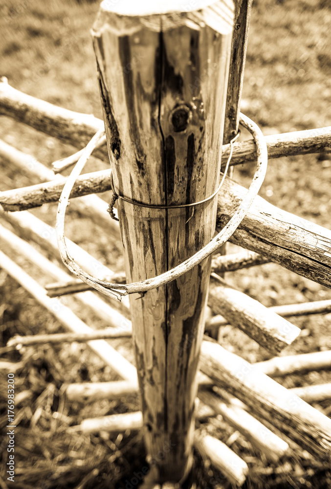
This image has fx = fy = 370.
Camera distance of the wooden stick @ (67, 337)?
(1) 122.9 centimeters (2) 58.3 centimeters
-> (2)
